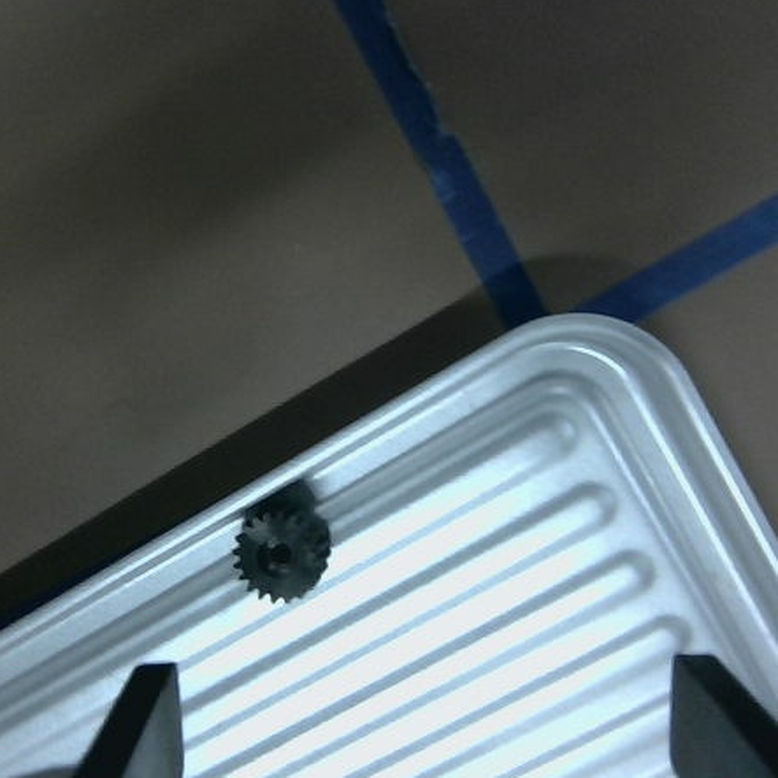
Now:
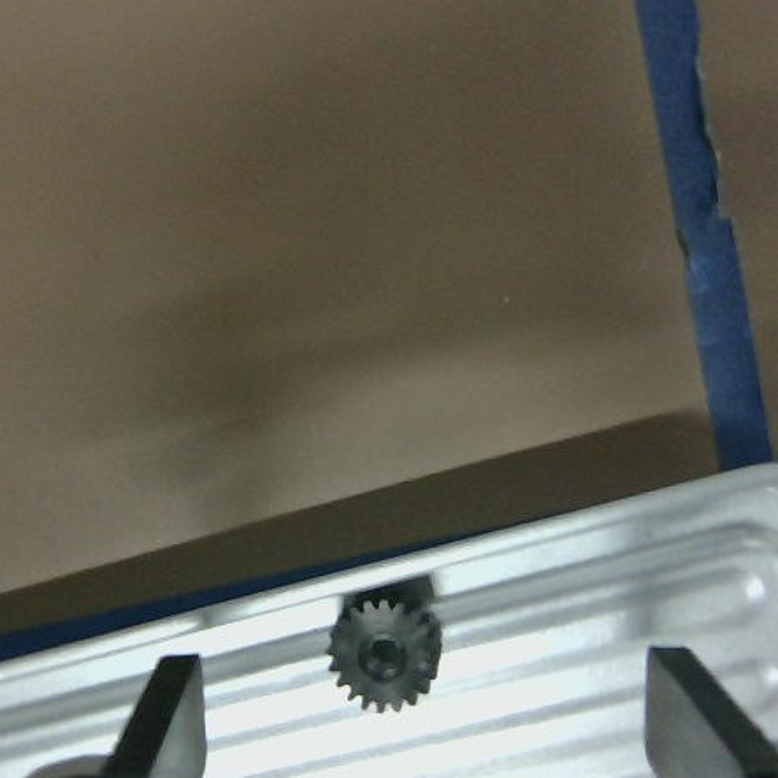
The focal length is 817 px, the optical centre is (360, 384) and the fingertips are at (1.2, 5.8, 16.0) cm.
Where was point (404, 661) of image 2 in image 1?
[294, 557]
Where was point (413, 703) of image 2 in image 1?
[312, 590]
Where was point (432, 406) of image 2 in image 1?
[268, 345]
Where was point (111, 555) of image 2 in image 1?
[50, 538]
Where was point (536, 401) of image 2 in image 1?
[348, 317]
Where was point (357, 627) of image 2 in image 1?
[252, 539]
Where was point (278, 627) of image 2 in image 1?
[198, 559]
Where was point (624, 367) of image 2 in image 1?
[409, 274]
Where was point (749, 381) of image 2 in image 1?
[510, 261]
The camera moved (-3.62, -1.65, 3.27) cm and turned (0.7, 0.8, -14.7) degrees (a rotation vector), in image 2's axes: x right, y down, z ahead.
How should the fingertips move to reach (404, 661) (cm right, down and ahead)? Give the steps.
In image 1: (294, 557)
Lens distortion: small
With the camera's turn undone = (294, 557) rotated by (-0.7, -0.8, 14.7) degrees = (239, 544)
Parallax in x = 239 - 404 = -165 px
Pixels from centre = 239 - 360 = -121 px
Depth = (focal length * move right - pixels from centre * move ahead) / parallax = (817 * (-3.62) - (-121) * 3.27) / (-165) = (-2957.54 - (-395.67)) / (-165) = -2561.87 / (-165) = 15.5 cm
Right of the camera = (x - centre x) * depth / focal length = (404 - 360) * 15.5 / 817 = 0.8 cm
Down from the camera = (y - centre y) * depth / focal length = (661 - 384) * 15.5 / 817 = 5.3 cm
Offset = (right, down, depth) - fingertips = (0.8, 5.3, 15.5) - (1.2, 5.8, 16.0) = (-0.4, -0.5, -0.5) cm
Between the fingers? yes
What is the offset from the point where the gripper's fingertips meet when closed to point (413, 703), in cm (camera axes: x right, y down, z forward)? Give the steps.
In image 1: (312, 590)
Lens distortion: small
With the camera's turn undone = (312, 590) rotated by (-0.7, -0.8, 14.7) degrees = (248, 580)
Parallax in x = 248 - 413 = -165 px
Pixels from centre = 248 - 360 = -112 px
Depth = (focal length * move right - pixels from centre * move ahead) / parallax = (817 * (-3.62) - (-112) * 3.27) / (-165) = (-2957.54 - (-366.24)) / (-165) = -2591.3 / (-165) = 15.7 cm
Right of the camera = (x - centre x) * depth / focal length = (413 - 360) * 15.7 / 817 = 1.0 cm
Down from the camera = (y - centre y) * depth / focal length = (703 - 384) * 15.7 / 817 = 6.1 cm
Offset = (right, down, depth) - fingertips = (1.0, 6.1, 15.7) - (1.2, 5.8, 16.0) = (-0.2, 0.3, -0.3) cm
Between the fingers? yes
